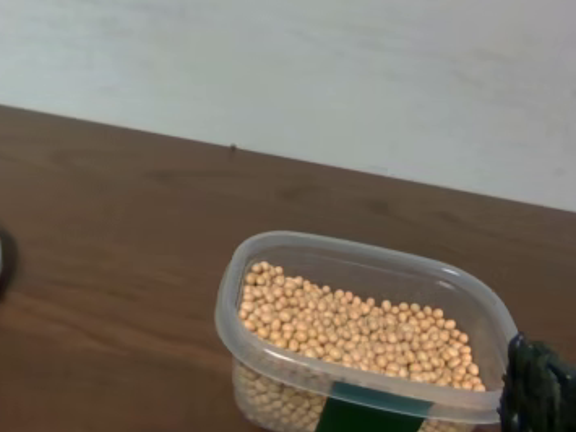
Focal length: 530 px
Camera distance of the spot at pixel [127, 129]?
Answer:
About 61 centimetres from the camera.
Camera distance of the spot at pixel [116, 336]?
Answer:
About 33 centimetres from the camera.
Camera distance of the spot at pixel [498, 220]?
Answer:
About 58 centimetres from the camera.
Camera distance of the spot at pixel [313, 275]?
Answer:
About 33 centimetres from the camera.
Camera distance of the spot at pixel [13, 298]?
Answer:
About 34 centimetres from the camera.
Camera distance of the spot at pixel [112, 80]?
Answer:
About 59 centimetres from the camera.
